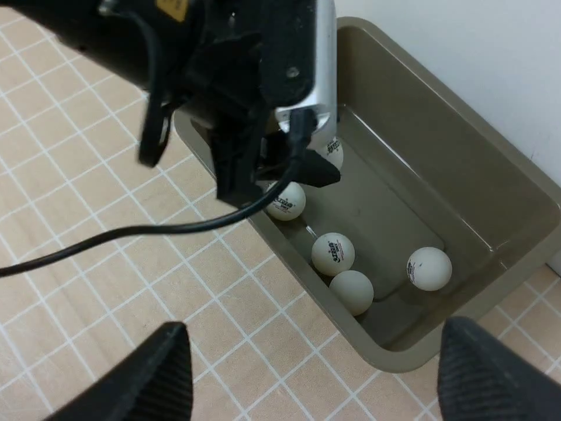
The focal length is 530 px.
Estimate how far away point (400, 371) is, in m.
0.37
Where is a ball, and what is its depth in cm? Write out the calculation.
Position in the image: (429, 264)
Edge pixels: (413, 252), (445, 285)
Span in pixels = sqrt((445 - 413)^2 + (285 - 252)^2) = 46 px
Physical span: about 3.9 cm
Depth = focal length * physical span / span in pixels = 530 * 3.9 / 46 = 44.9 cm
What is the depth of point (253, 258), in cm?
50.4
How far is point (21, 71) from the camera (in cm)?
59.4
